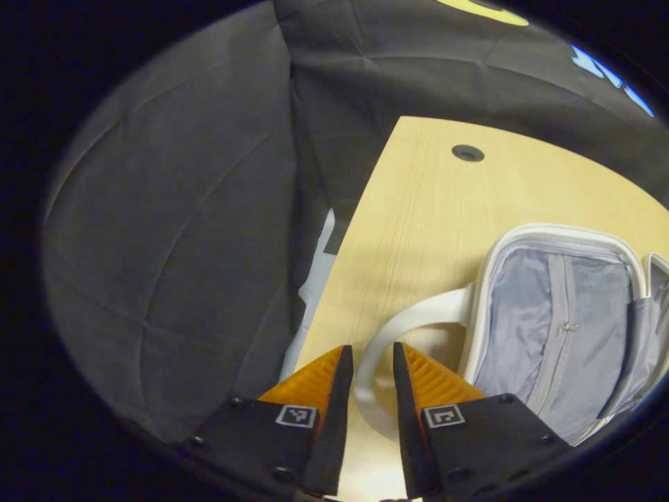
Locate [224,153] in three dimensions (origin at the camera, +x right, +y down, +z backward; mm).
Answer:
(-316, -297, -506)

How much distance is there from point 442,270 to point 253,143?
2.185ft

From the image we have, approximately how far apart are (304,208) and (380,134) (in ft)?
1.538

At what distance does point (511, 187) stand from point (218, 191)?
66.2cm

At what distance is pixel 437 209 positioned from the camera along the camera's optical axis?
287 millimetres

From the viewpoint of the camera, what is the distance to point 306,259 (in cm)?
101.6

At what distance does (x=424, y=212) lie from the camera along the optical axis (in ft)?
0.952

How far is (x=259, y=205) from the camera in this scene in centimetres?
68.8

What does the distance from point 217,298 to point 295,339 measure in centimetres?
50.5

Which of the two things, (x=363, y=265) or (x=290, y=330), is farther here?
(x=290, y=330)

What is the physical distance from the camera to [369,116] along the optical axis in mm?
683

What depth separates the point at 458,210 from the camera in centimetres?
27.6

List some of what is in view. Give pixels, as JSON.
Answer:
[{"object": "opened suitcase", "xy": [554, 314]}]

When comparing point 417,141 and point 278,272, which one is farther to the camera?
point 278,272

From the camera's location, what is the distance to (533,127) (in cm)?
37.8

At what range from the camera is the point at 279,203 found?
77.7 centimetres

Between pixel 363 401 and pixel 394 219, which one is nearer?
pixel 363 401

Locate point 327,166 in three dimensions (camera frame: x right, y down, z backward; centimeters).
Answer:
(-4.7, -45.2, -99.7)
